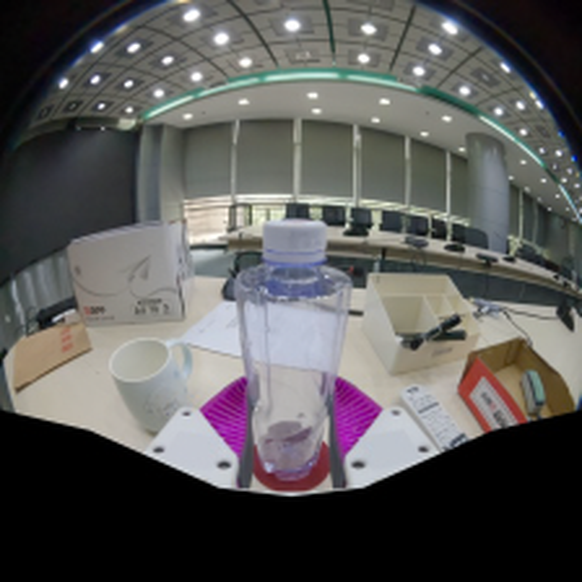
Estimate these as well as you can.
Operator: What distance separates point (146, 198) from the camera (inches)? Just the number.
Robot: 137.9
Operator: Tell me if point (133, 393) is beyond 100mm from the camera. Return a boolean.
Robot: True
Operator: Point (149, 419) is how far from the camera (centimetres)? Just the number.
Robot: 18.3
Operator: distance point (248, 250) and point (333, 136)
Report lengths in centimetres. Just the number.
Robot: 425.3
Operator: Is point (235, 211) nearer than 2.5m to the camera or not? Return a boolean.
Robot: False
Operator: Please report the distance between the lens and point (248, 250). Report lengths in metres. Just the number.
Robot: 1.752
